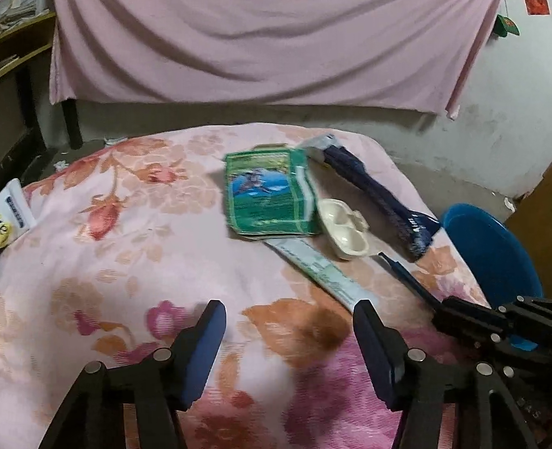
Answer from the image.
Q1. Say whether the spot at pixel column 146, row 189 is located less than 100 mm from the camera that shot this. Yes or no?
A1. No

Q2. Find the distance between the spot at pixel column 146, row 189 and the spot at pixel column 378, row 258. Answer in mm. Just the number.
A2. 180

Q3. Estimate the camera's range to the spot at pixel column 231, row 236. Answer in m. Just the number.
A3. 0.160

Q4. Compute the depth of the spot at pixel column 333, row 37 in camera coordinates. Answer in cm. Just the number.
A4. 73.1

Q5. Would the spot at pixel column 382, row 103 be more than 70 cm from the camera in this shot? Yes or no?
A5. Yes

